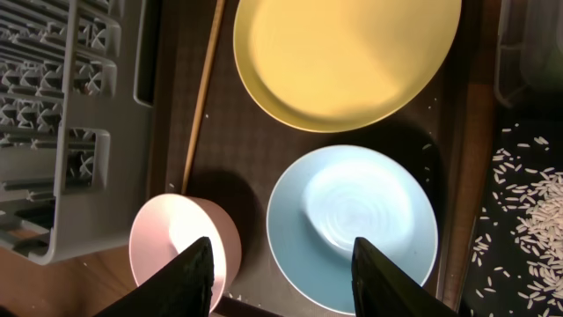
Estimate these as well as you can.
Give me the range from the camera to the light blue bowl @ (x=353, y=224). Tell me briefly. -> Maybe 241 mm.
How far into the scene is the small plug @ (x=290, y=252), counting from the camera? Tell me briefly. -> No small plug in view, so I can't say.
